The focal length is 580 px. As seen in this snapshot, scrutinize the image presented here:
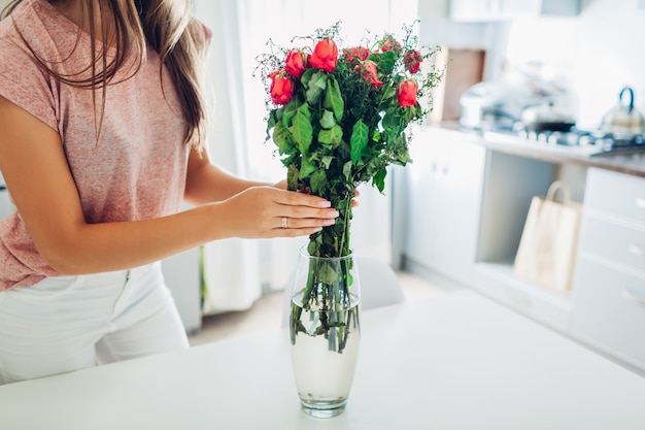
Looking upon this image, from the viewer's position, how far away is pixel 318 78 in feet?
2.31

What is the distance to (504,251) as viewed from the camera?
120 inches

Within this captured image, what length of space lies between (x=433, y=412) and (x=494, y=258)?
90.0 inches

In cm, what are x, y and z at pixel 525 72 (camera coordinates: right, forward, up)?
(114, 325, 80)

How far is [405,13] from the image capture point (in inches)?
111

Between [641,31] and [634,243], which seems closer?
[634,243]

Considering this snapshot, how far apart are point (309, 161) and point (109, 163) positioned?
17.7 inches

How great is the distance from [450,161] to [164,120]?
2.17 metres

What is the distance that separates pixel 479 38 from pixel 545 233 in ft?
4.68

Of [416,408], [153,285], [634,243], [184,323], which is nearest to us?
[416,408]

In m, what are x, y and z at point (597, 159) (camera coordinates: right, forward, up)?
(1.09, 2.29, 0.22)

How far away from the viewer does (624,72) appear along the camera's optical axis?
2.77 meters

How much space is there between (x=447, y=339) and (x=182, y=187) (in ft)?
2.01

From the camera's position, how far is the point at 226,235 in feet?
2.98

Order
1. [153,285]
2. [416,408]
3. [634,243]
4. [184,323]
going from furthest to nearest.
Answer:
[184,323] > [634,243] > [153,285] > [416,408]

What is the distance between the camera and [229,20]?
2689mm

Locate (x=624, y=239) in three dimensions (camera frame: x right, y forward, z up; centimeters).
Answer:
(117, 223, -10)

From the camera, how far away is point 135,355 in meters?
1.13

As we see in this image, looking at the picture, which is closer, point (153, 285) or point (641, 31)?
point (153, 285)

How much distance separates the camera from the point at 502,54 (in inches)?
134

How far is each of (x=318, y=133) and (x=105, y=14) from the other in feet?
1.63

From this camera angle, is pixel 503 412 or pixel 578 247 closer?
pixel 503 412

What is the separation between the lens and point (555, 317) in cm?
258
